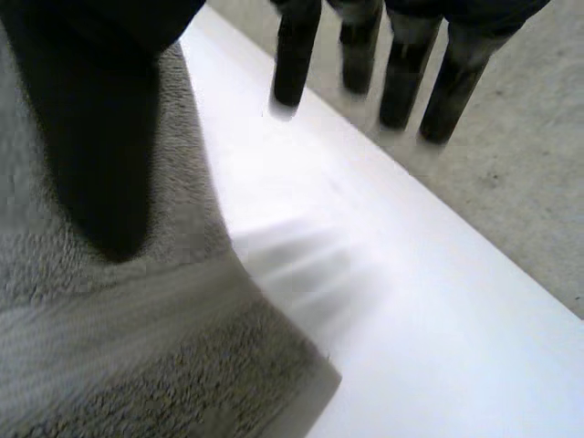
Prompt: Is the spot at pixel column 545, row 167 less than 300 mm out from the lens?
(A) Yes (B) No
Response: B

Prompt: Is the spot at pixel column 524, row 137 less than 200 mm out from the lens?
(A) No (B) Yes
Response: A

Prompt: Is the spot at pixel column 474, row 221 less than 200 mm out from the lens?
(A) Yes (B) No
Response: B

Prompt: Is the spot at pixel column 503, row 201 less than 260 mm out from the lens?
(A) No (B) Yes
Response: A

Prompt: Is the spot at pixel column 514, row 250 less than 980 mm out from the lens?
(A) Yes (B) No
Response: A

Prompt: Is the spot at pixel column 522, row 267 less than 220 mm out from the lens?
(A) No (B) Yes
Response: A

